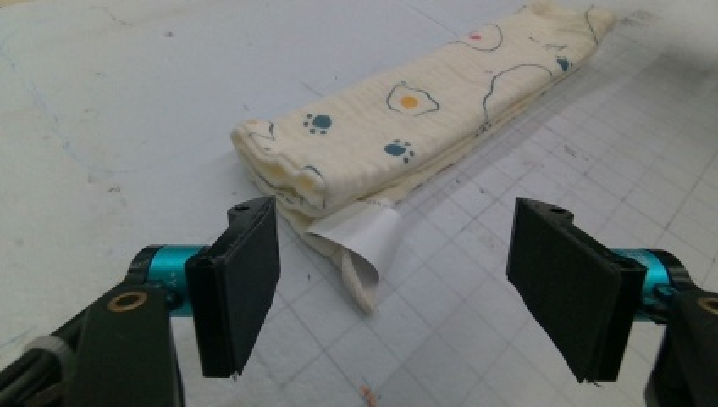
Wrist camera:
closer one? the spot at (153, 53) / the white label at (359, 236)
The white label at (359, 236)
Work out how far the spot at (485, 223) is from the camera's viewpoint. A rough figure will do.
Approximately 19cm
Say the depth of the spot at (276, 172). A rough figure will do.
Approximately 16cm
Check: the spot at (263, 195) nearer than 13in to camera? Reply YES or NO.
YES
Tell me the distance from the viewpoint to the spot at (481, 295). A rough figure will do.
Approximately 16cm
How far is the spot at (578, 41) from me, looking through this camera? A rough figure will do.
Approximately 26cm
